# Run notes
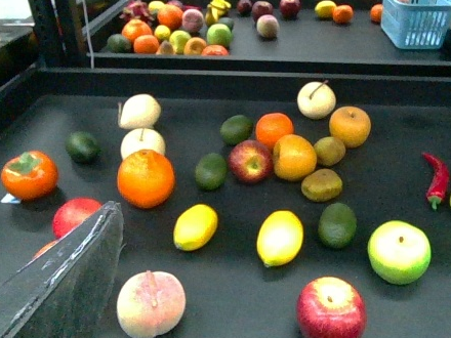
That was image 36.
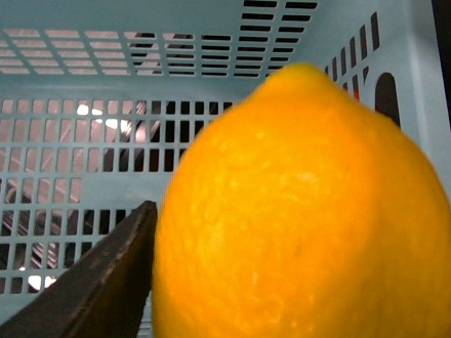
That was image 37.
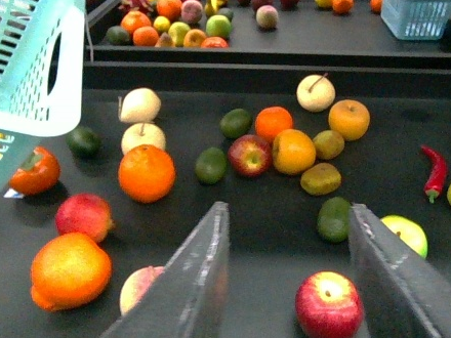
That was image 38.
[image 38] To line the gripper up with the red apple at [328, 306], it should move 3 inches to the right and 14 inches down.
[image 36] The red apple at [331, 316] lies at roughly 18 inches from the camera.
